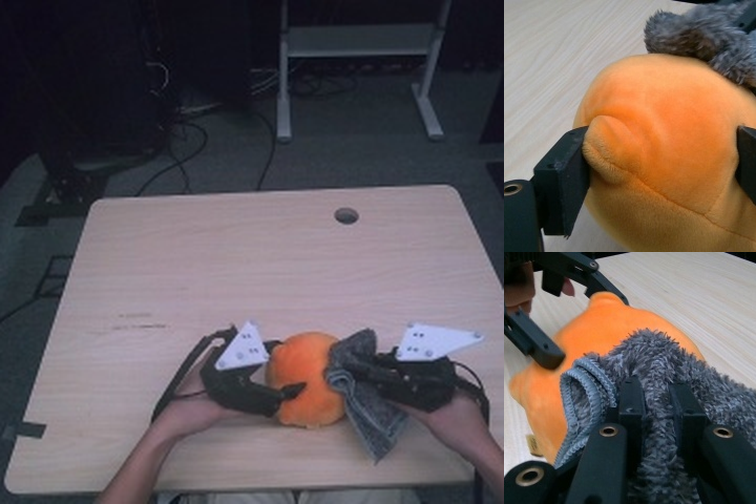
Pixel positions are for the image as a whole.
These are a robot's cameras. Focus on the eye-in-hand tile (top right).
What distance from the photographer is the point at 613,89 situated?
0.296 feet

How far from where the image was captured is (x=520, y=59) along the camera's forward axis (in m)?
0.316

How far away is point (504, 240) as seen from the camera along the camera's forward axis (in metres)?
0.047

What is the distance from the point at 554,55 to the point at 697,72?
0.269 meters

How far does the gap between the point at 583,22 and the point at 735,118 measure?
1.174ft

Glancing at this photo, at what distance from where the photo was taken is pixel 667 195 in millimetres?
78

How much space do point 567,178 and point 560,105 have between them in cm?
19.4

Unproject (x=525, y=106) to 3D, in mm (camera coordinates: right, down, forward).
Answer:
(-112, -21, 253)

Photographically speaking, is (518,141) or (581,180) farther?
(518,141)

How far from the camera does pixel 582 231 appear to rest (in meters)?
0.163

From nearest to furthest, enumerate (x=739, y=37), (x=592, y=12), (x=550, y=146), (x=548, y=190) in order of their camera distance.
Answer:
(x=548, y=190), (x=739, y=37), (x=550, y=146), (x=592, y=12)

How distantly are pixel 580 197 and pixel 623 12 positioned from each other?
15.36 inches

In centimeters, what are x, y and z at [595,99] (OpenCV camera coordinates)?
(-1.4, -1.1, 9.3)

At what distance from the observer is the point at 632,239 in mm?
84

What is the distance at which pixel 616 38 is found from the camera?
13.45 inches

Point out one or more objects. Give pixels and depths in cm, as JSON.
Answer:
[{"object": "plush", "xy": [668, 152], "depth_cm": 7.9}]

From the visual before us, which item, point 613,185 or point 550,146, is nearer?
point 613,185

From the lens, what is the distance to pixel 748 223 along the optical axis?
8.2cm
